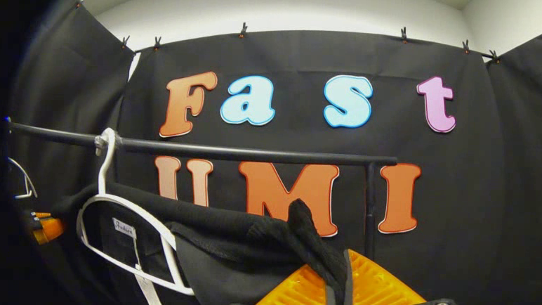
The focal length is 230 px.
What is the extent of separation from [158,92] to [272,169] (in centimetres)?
84.9

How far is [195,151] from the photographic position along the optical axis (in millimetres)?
314

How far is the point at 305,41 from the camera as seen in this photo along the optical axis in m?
1.008

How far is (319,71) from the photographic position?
3.059 ft

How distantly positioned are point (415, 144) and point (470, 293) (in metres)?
0.936

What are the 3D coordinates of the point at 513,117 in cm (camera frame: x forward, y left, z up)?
(60.8, -119.3, 20.1)

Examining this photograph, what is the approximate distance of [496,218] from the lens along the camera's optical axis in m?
0.585

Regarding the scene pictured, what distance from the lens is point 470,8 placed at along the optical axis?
1.448 metres

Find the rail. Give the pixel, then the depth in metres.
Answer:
(214, 152), 0.322 metres

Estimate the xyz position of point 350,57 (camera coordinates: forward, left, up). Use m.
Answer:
(0.926, -0.353, 0.513)

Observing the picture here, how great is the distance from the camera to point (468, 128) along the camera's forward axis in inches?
28.13

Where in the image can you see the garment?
(214,237)

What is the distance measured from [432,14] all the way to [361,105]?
245.8 centimetres

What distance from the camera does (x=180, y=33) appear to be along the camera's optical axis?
1.799 m

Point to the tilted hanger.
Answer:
[126, 237]

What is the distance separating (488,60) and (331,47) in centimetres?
105.2

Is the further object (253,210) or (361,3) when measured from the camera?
(361,3)

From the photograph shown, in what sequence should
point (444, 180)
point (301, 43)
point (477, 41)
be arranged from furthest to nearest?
point (477, 41) → point (301, 43) → point (444, 180)

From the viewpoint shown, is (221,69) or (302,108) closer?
(302,108)

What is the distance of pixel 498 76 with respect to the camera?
702mm
